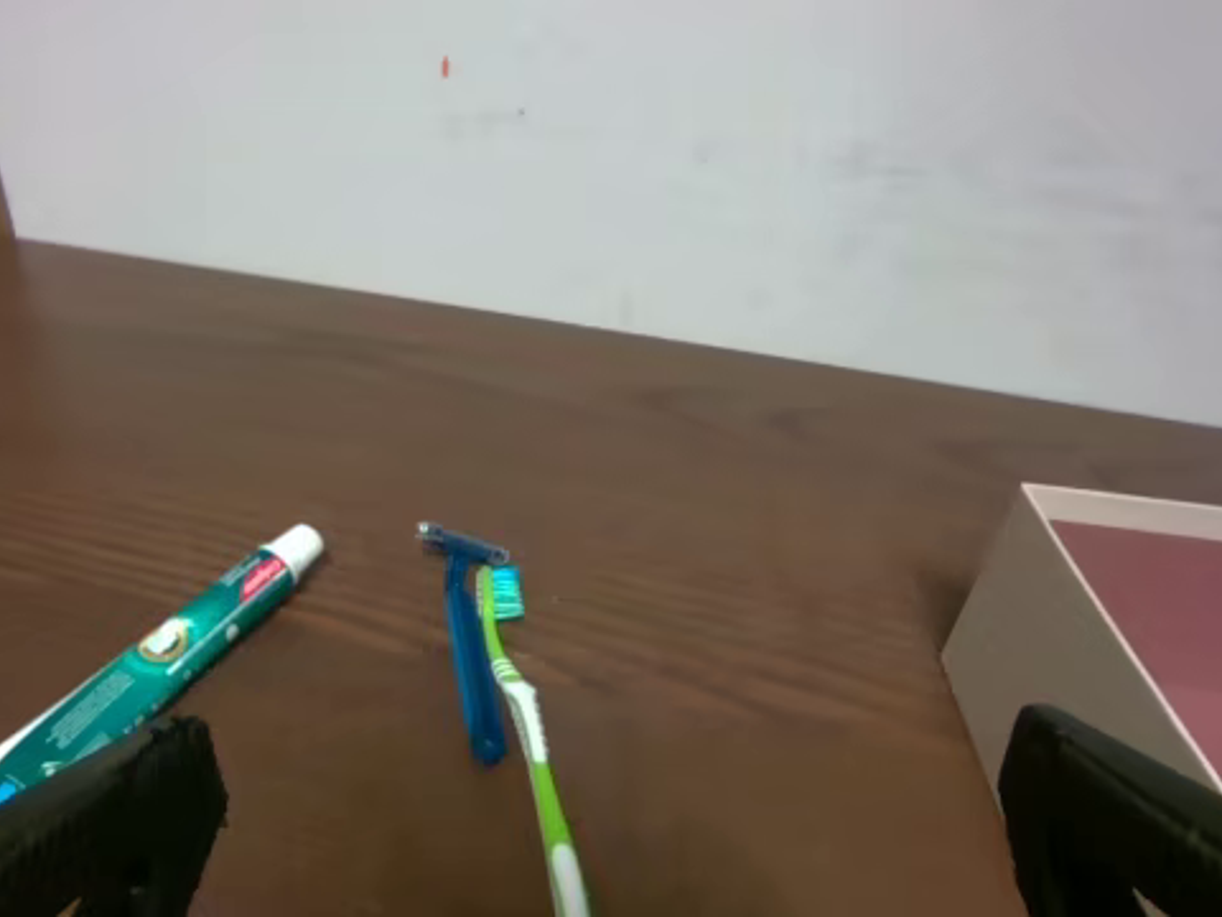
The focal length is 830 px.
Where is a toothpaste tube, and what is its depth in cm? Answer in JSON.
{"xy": [136, 686], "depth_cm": 28.3}
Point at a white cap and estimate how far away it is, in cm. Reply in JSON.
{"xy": [299, 546], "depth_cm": 34.6}
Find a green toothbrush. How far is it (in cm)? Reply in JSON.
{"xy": [497, 582], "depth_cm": 35.5}
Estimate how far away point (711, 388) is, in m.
0.560
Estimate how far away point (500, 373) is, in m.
0.547
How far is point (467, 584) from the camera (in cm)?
35.5
